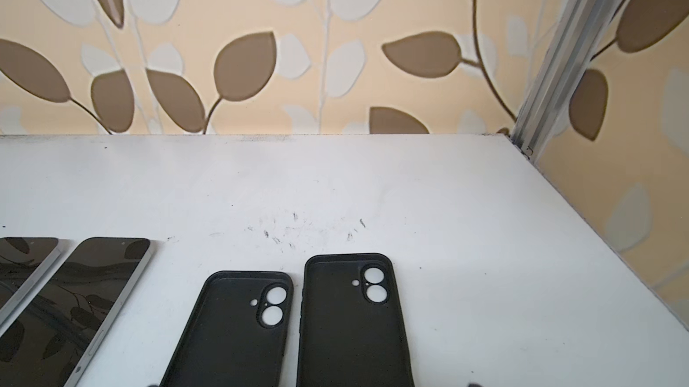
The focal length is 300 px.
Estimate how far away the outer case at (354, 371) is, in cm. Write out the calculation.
Real size ≈ 7.3 cm
Edges: (297, 371), (411, 371)
Size in the image = 411 − 297 = 114 px
Depth = focal length × real size / size in the image = 300 × 7.3 / 114 = 19.2 cm
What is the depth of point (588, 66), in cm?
38.2
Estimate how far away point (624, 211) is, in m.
0.33
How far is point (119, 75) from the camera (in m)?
0.45
